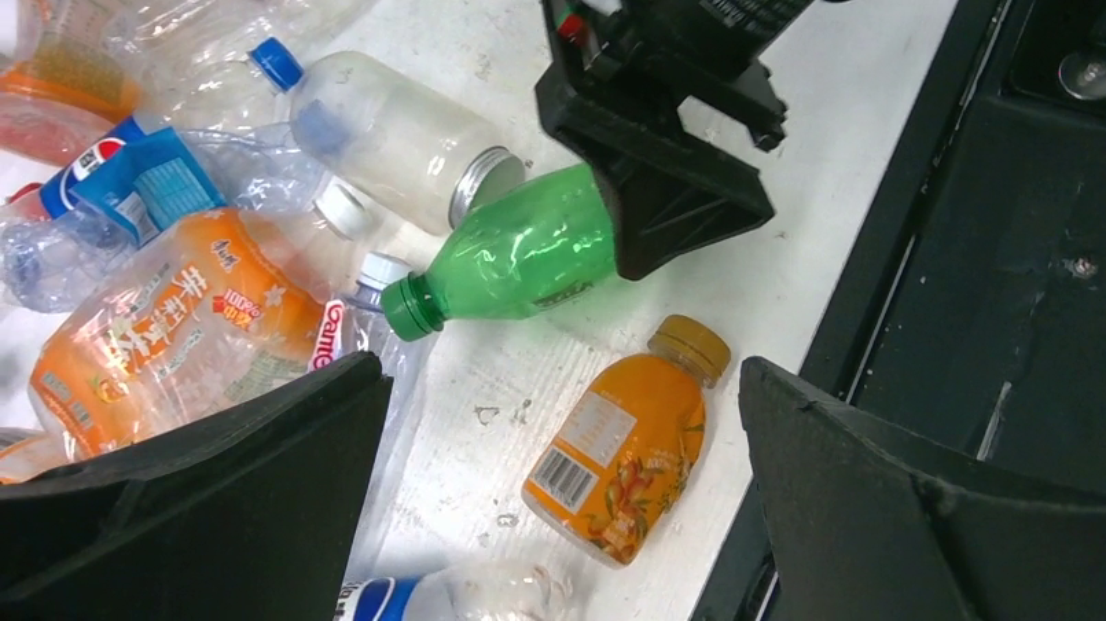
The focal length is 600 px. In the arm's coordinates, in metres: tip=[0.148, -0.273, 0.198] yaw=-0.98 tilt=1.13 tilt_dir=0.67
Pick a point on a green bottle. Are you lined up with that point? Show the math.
Green bottle: pixel (529, 250)
Spot straight below the gripper: (615, 401)
Error right in the picture ≈ -0.035 m
Error up in the picture ≈ 0.066 m
Picture right, in the arm's axes = (cos(yaw), sin(yaw)) = (cos(-0.98), sin(-0.98)) = (0.557, -0.830)
Picture up, in the arm's axes = (-sin(yaw), cos(yaw)) = (0.830, 0.557)
Move = error right × picture right + error up × picture up = -0.035 × (0.557, -0.830) + 0.066 × (0.830, 0.557) = (0.035, 0.066) m
Goal = tip + move = (0.148, -0.273) + (0.035, 0.066) = (0.183, -0.207) m
Length of the move = √(0.035² + 0.066²) = 0.075 m
Lined up (within 0.02 m)? 0.075 ≥ 0.02, so no
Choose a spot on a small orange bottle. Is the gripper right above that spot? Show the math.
Small orange bottle: pixel (618, 463)
Spot straight below the gripper: (615, 401)
Error right in the picture ≈ 0.002 m
Error up in the picture ≈ -0.028 m
Picture right, in the arm's axes = (cos(yaw), sin(yaw)) = (cos(-0.98), sin(-0.98)) = (0.557, -0.830)
Picture up, in the arm's axes = (-sin(yaw), cos(yaw)) = (0.830, 0.557)
Move = error right × picture right + error up × picture up = 0.002 × (0.557, -0.830) + (-0.028) × (0.830, 0.557) = (-0.022, -0.017) m
Goal = tip + move = (0.148, -0.273) + (-0.022, -0.017) = (0.126, -0.290) m
Length of the move = √((-0.022)² + (-0.017)²) = 0.028 m
Lined up (within 0.02 m)? 0.028 ≥ 0.02, so no
